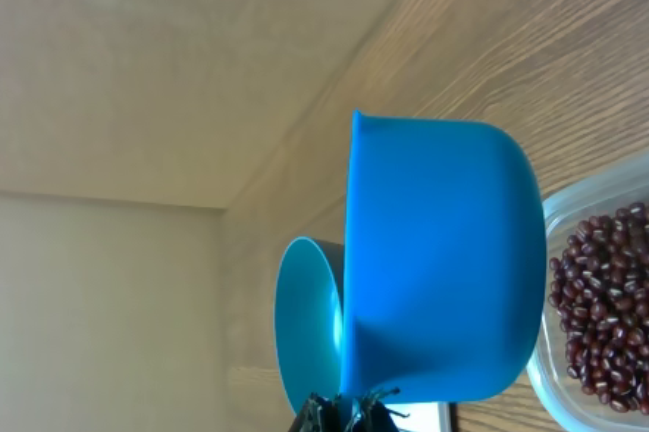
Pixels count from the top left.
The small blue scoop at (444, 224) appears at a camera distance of 0.094 m.
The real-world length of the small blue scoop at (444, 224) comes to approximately 0.061 m.
